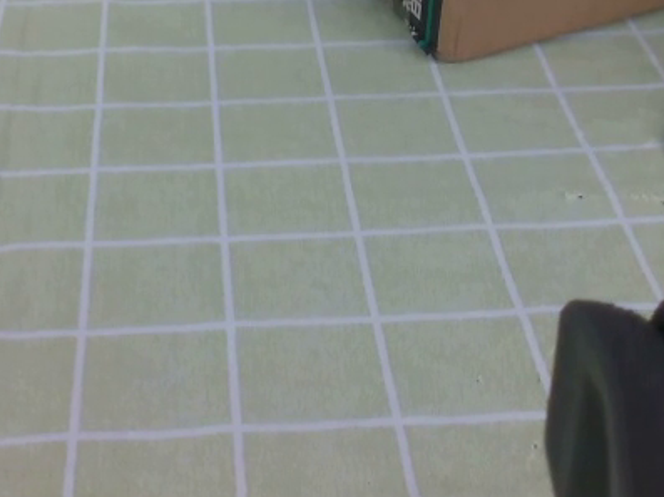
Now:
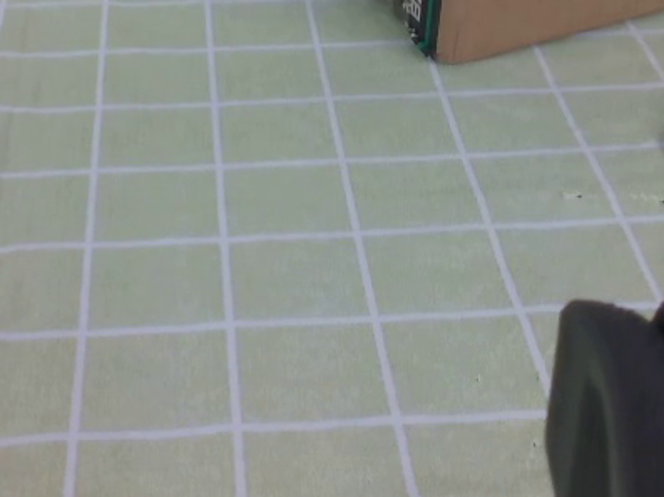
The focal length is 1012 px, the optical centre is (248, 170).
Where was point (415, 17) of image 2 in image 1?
[416, 15]
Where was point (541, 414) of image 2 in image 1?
[541, 415]
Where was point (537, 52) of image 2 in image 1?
[538, 51]
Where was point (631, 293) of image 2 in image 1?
[633, 294]
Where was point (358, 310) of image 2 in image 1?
[359, 310]
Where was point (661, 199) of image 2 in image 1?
[662, 200]
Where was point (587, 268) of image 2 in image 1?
[589, 268]
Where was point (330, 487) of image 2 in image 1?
[330, 488]
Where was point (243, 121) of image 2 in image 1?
[243, 120]
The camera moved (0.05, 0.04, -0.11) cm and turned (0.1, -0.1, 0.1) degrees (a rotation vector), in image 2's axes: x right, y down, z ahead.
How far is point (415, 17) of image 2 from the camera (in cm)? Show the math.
Match in image 1: (416, 15)
Lens distortion: small
With the camera's turn undone = (416, 15) rotated by (-0.1, 0.1, -0.1) degrees = (418, 16)
Parallax in x = 418 - 415 = 3 px, too small to triangulate
Depth by eye ≈ 45.0 cm
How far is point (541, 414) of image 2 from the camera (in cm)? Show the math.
Match in image 1: (541, 415)
Lens distortion: small
With the camera's turn undone = (541, 415) rotated by (-0.1, 0.1, -0.1) degrees = (543, 416)
Parallax in x = 543 - 541 = 2 px, too small to triangulate
Depth by eye ≈ 31.2 cm
